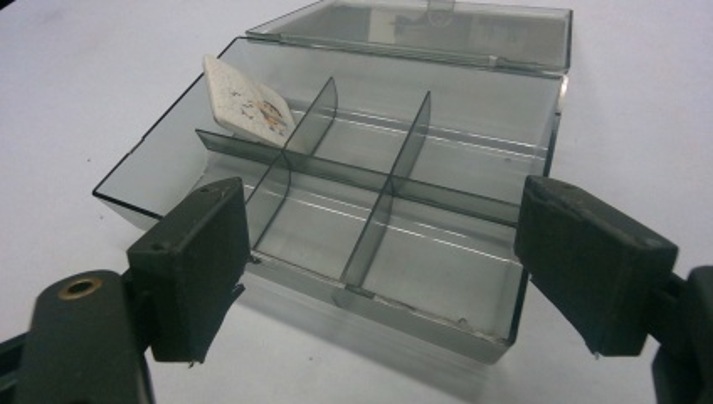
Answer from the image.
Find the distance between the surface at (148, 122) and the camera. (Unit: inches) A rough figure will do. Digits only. 10
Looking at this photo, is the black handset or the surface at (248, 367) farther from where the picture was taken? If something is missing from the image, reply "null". null
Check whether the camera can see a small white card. yes
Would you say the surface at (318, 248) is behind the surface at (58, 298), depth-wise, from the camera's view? yes
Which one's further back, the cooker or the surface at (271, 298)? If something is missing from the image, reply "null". null
